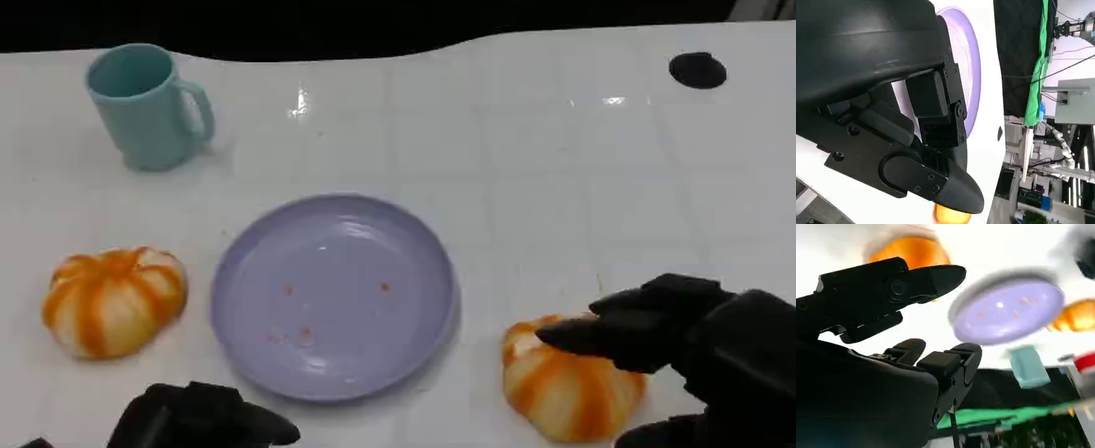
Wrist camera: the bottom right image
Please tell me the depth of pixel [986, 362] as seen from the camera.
0.6 metres or so.
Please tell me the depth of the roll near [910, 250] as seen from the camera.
0.2 metres or so.
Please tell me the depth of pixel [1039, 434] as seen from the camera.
3.6 metres or so.
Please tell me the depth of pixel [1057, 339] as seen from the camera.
0.6 metres or so.
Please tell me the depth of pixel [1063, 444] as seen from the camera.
3.3 metres or so.
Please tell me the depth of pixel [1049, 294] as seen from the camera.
0.4 metres or so.
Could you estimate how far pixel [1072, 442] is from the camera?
Its depth is about 3.3 metres.
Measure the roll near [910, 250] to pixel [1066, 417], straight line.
Around 4.1 metres.
